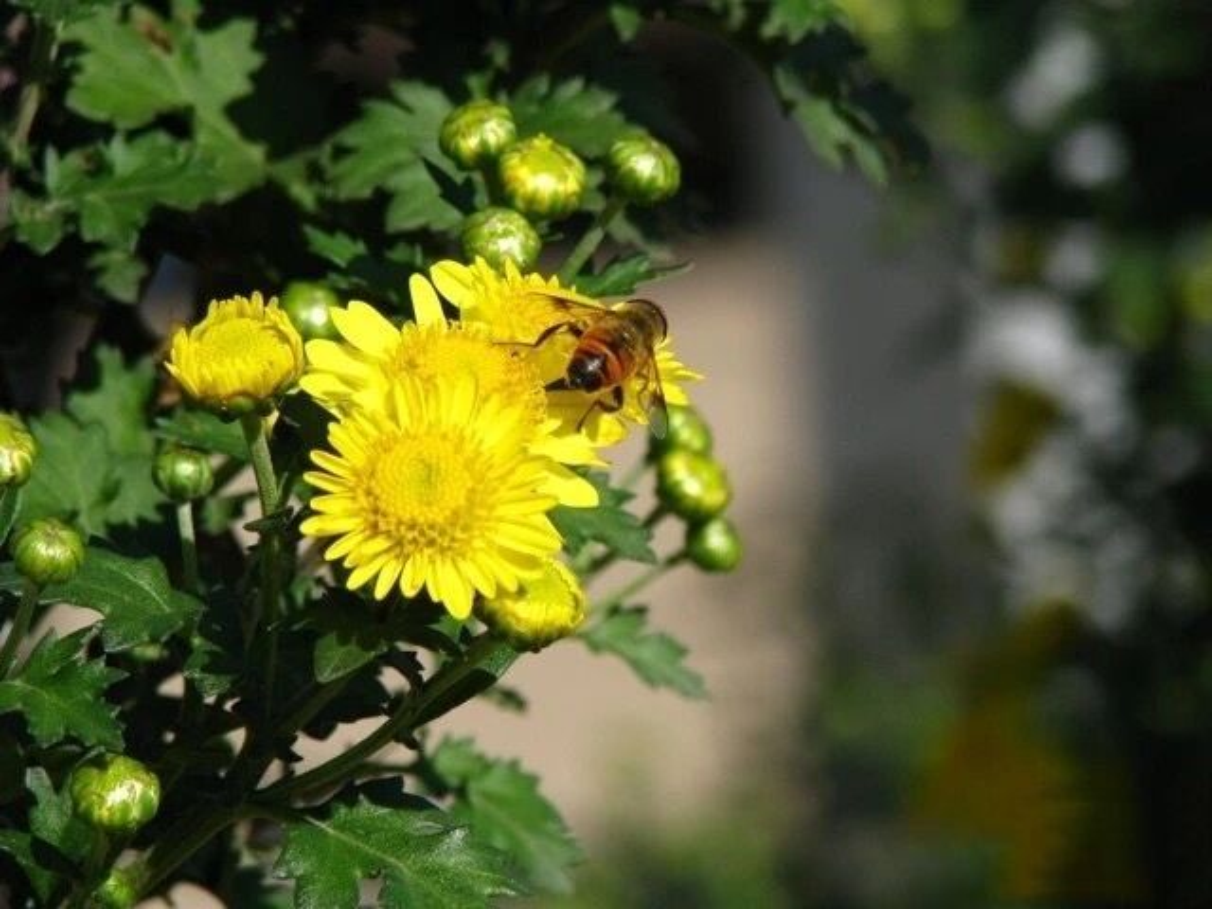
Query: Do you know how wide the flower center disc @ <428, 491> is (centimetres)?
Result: 1.2 centimeters
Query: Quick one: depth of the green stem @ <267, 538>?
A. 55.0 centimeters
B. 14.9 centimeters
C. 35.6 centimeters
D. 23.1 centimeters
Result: C
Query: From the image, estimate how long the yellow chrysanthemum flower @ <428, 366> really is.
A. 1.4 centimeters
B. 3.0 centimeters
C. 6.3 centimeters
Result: B
